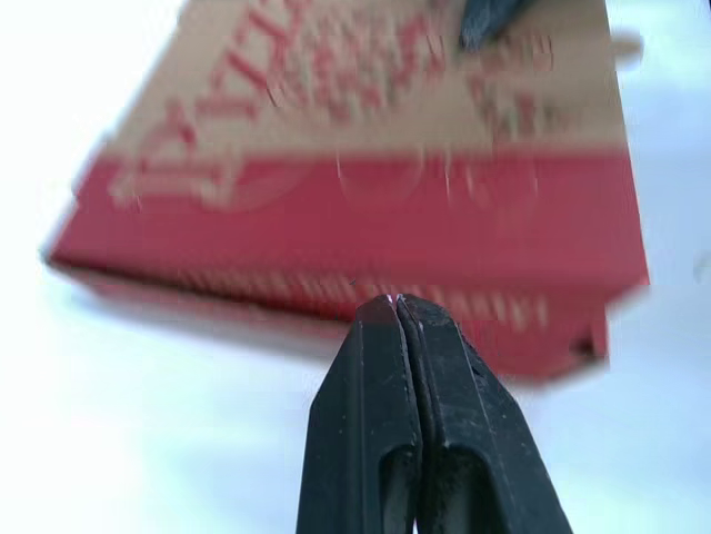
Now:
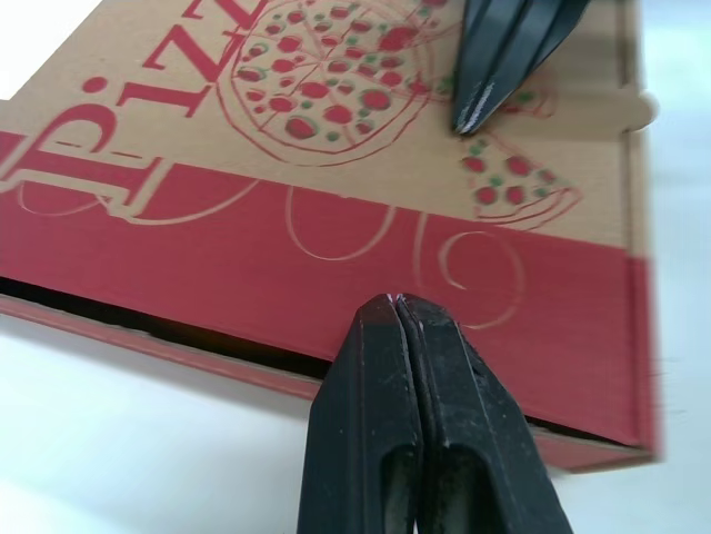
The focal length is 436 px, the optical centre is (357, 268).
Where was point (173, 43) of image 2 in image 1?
[228, 68]
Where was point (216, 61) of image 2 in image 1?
[264, 74]
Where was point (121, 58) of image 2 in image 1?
[190, 86]
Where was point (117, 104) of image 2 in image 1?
[192, 120]
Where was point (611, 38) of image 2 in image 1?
out of view
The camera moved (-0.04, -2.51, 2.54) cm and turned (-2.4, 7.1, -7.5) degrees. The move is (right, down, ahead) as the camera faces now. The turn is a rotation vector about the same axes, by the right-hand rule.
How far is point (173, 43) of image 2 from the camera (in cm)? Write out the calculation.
Match in image 1: (228, 68)
Lens distortion: small
With the camera's turn undone = (228, 68) rotated by (2.4, -7.1, 7.5) degrees = (194, 16)
Parallax in y = 16 - 43 = -27 px
Pixels from centre = 16 - 268 = -252 px
Depth = (focal length × move down - pixels from centre × move ahead) / parallax = (436 × (-2.51) - (-252) × 2.54) / (-27) = (-1094.36 - (-640.08)) / (-27) = -454.28 / (-27) = 16.8 cm
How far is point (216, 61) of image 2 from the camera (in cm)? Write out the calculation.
Match in image 1: (264, 74)
Lens distortion: small
With the camera's turn undone = (264, 74) rotated by (2.4, -7.1, 7.5) degrees = (232, 30)
Parallax in y = 30 - 61 = -31 px
Pixels from centre = 30 - 268 = -238 px
Depth = (focal length × move down - pixels from centre × move ahead) / parallax = (436 × (-2.51) - (-238) × 2.54) / (-31) = (-1094.36 - (-604.52)) / (-31) = -489.84 / (-31) = 15.8 cm
